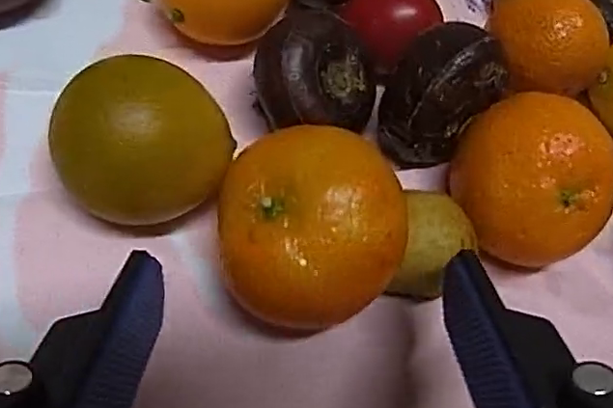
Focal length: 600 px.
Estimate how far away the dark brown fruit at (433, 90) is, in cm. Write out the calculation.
Physical size ≈ 2.3 cm
Edges: (400, 62), (469, 121)
Size in the image = √((469 - 400)² + (121 - 62)²) = 91 px
Distance from the camera = focal length · physical size / size in the image = 600 · 2.3 / 91 = 15.2 cm
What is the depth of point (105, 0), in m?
0.172
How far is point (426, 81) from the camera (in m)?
0.143
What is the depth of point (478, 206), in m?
0.139
